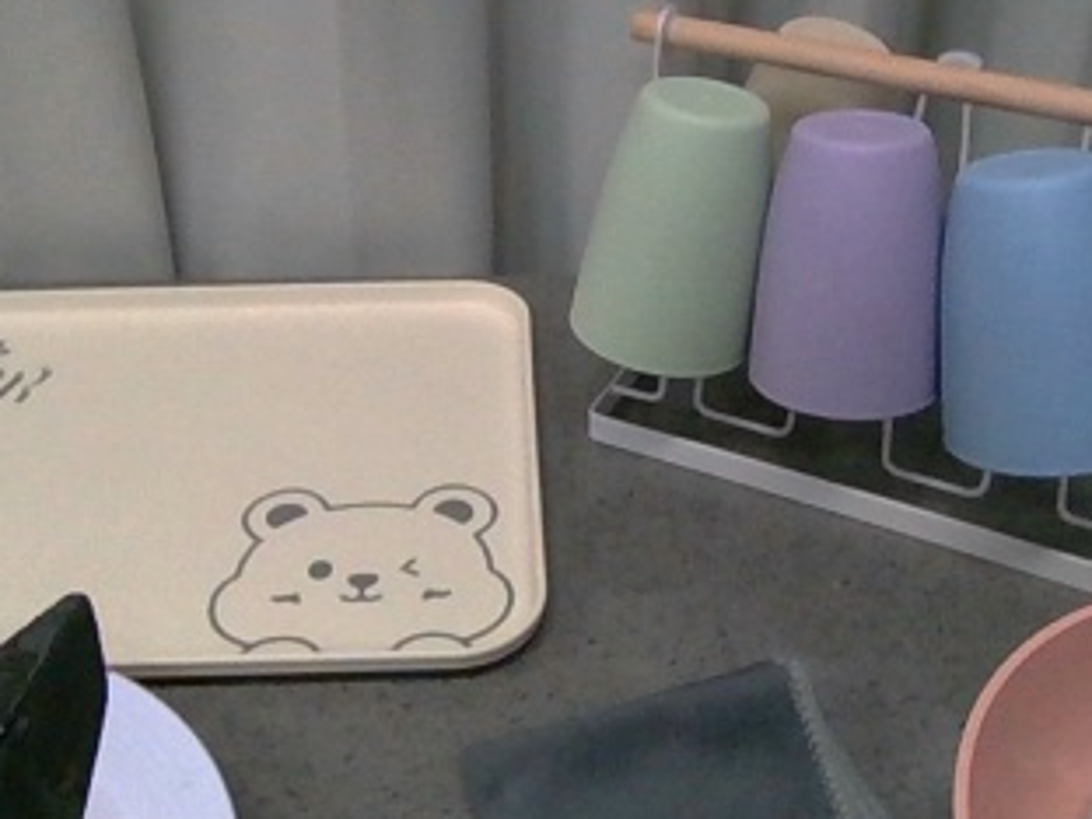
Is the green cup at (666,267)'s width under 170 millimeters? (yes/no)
yes

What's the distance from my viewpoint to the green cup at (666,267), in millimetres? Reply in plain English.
Approximately 568 millimeters.

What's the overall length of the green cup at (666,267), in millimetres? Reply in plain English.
123 millimeters.

